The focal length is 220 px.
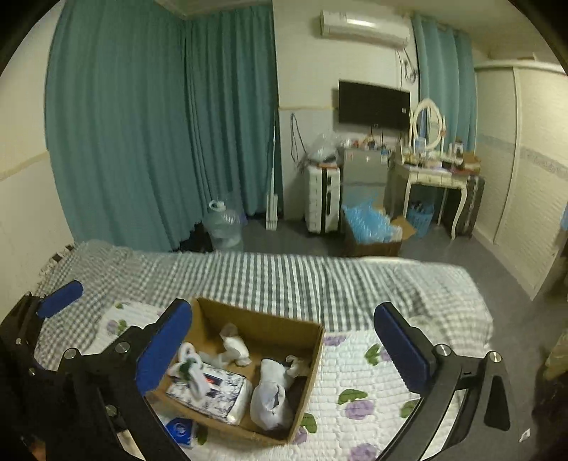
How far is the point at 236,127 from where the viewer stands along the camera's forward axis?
1939mm

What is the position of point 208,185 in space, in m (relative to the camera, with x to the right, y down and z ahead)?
(-0.800, -0.558, 2.207)

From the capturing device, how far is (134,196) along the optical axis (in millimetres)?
1223

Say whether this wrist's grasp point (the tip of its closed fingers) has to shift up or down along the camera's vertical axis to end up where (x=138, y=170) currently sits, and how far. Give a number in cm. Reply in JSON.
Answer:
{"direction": "up", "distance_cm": 51.0}

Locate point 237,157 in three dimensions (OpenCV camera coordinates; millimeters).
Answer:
(-465, -820, 2097)

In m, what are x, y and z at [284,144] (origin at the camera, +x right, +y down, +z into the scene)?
(0.008, -0.898, 1.970)

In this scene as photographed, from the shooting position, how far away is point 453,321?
308mm

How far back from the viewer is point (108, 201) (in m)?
0.99

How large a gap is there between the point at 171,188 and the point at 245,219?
85.4cm

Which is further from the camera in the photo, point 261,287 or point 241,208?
point 241,208

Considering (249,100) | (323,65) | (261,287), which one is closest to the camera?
(261,287)

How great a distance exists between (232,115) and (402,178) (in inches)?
68.01

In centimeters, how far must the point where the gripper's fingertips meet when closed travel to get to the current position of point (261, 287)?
38.3

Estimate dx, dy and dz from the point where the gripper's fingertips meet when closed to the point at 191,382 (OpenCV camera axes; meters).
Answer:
(-0.139, 0.180, 0.126)

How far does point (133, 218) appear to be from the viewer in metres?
1.23

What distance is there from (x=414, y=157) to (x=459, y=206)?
687 millimetres

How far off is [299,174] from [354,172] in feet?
1.97

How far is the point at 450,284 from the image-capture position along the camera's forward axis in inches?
16.55

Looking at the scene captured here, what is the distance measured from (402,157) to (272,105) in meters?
1.33

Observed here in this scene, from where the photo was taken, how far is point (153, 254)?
2.105 ft

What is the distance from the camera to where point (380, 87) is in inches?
60.07

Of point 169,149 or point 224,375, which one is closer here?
point 224,375

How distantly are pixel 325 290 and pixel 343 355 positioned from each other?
0.560 ft

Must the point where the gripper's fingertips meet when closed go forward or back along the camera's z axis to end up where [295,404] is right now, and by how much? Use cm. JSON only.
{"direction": "forward", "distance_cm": 12.8}

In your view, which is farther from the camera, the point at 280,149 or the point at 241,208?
the point at 241,208

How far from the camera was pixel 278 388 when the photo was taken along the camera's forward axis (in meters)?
0.25

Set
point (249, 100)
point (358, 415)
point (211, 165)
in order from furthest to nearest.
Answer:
point (211, 165) > point (249, 100) > point (358, 415)
